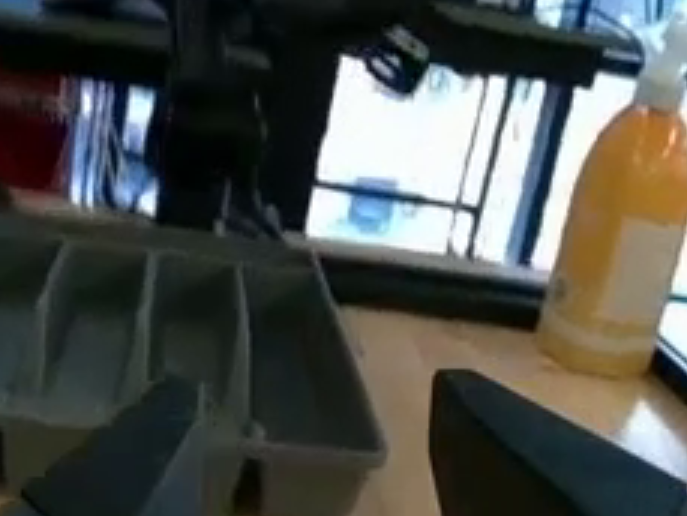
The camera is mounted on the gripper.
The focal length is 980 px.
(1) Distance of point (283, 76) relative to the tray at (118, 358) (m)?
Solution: 0.59
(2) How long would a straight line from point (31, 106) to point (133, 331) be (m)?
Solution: 2.03
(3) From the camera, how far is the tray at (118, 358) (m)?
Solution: 0.59
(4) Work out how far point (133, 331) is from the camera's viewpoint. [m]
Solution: 0.62
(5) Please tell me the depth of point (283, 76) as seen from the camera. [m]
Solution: 1.11
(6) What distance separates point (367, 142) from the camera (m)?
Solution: 3.49
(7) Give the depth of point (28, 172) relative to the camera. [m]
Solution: 2.51
